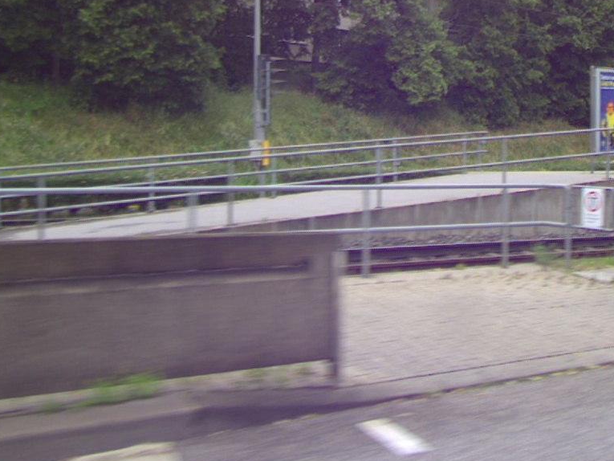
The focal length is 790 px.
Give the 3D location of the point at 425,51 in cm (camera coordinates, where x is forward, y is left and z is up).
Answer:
(3535, -546, 783)

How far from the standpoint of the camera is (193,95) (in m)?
31.8

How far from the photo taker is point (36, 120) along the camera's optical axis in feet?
92.4

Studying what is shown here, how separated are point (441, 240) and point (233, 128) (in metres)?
21.2

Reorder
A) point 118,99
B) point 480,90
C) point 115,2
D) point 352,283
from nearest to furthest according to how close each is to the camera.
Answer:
point 352,283 → point 115,2 → point 118,99 → point 480,90

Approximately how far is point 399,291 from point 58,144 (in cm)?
2196

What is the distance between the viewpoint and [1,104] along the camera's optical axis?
28388mm

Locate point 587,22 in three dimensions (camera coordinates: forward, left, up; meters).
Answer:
(42.24, -15.80, 11.17)

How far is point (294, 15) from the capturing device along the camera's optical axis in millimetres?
45009

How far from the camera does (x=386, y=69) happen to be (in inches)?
1489

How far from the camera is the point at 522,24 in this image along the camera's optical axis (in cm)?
4206

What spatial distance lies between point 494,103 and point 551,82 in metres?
4.86

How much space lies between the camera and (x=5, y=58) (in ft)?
123

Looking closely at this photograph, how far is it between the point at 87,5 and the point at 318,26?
12734 millimetres

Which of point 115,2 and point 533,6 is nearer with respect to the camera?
point 115,2

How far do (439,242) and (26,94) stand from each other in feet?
72.3

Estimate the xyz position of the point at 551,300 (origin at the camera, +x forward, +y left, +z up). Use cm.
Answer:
(707, -223, -62)

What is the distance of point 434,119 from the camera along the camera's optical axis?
126 feet

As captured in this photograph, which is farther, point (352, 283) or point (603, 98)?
point (603, 98)

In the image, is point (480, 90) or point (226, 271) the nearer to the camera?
point (226, 271)

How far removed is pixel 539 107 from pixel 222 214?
34576 mm

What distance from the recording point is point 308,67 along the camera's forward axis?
4473 cm

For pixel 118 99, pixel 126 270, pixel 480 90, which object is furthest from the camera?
pixel 480 90
